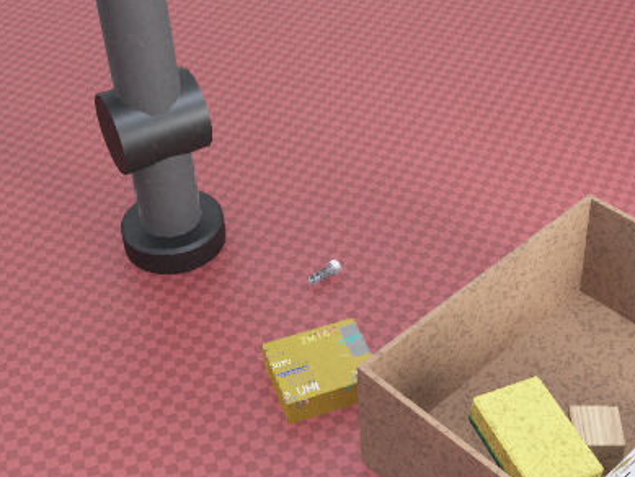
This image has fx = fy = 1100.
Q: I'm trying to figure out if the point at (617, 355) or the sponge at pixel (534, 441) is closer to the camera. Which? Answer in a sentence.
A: I'd say the sponge at pixel (534, 441).
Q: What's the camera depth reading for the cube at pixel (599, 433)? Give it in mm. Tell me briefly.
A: Roughly 904 mm.
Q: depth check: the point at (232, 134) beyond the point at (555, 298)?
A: yes
